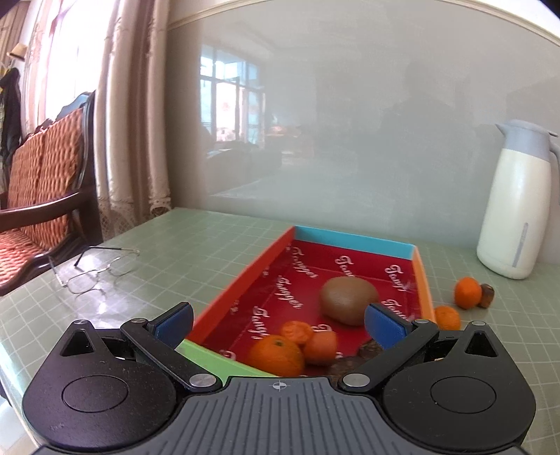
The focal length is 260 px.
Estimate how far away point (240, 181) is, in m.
0.591
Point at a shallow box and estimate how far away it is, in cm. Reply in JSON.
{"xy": [242, 284], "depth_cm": 22.9}
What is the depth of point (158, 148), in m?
0.570
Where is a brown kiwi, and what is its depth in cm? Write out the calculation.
Position in the image: (350, 301)
Opposite edges: (337, 321), (358, 277)
Apparent size = sqrt((358 - 337)^2 + (321 - 277)^2) = 49 px
Physical size ≈ 4.8 cm
Distance = focal length * physical size / apparent size = 260 * 4.8 / 49 = 25.5 cm
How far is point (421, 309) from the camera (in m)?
0.210
